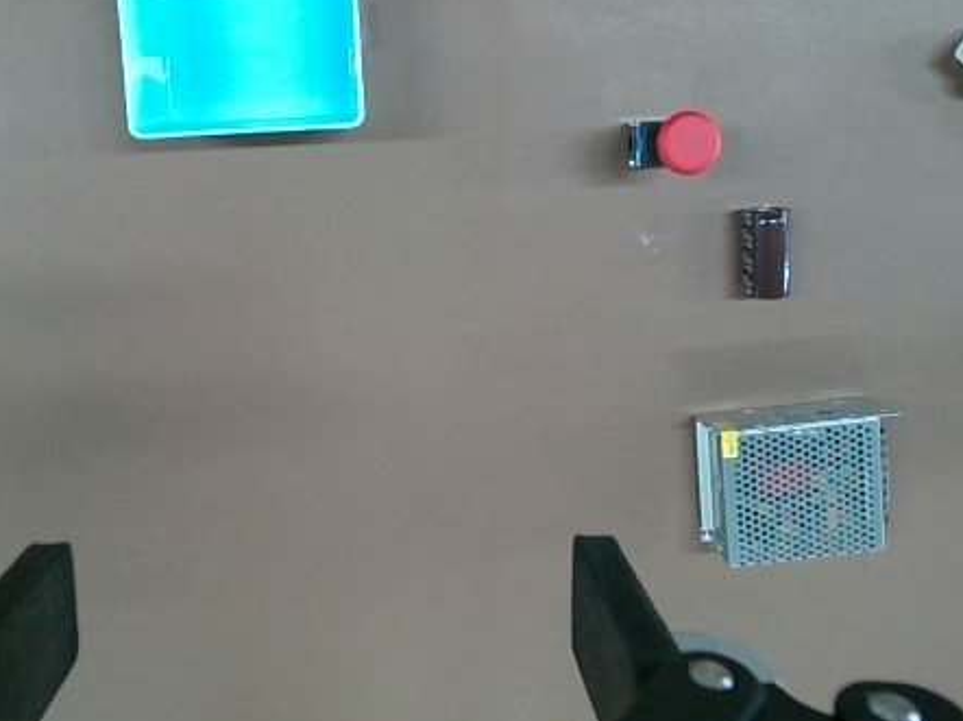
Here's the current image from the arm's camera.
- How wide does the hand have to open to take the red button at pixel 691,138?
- The width across the red button at pixel 691,138 works out to 3.8 centimeters.
